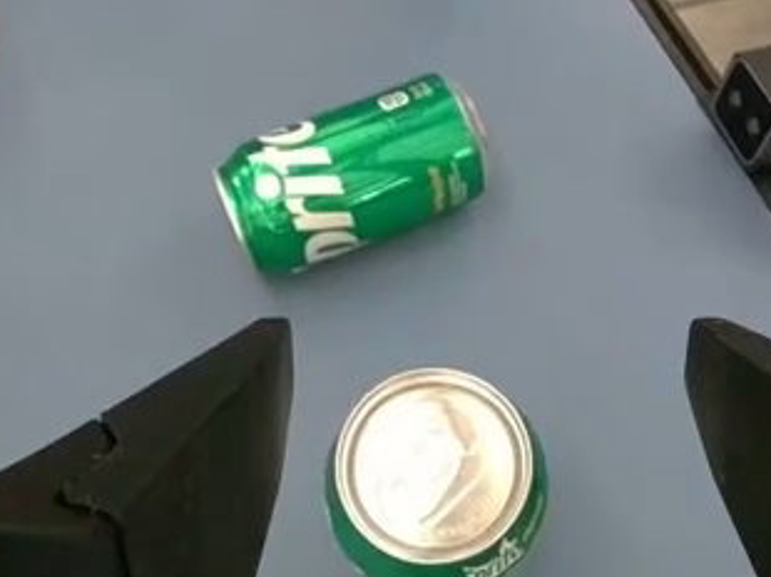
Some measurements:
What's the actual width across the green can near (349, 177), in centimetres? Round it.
I'd estimate 6 centimetres.
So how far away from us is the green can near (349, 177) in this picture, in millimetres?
363 millimetres from the camera.
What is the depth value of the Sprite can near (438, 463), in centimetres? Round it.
About 22 centimetres.
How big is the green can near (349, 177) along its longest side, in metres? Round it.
0.12 metres.
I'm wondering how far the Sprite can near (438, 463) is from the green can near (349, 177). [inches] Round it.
Best guess: 7 inches.
